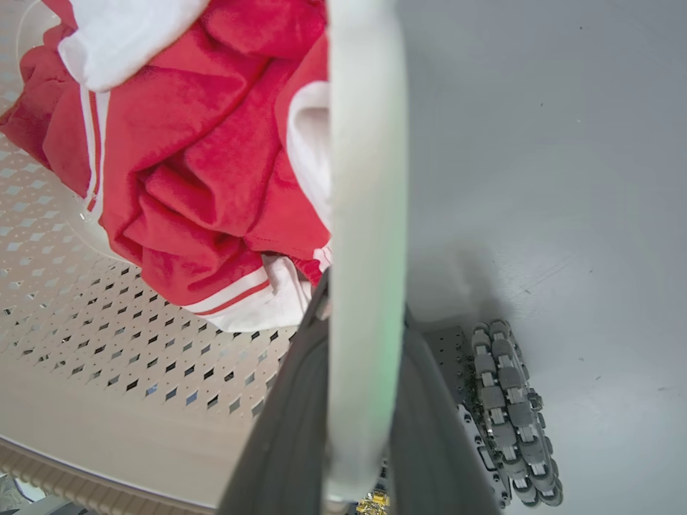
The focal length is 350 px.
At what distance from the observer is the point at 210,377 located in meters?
0.21

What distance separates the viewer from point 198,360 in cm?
21.6

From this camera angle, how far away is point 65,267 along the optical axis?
0.26m

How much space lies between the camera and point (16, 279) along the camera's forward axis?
0.791 feet

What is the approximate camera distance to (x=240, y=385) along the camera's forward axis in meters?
0.20

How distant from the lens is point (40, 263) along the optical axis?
25.4 centimetres

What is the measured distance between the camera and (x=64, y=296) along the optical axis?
9.76 inches

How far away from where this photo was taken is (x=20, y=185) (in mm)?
258

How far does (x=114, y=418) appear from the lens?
18.2 centimetres
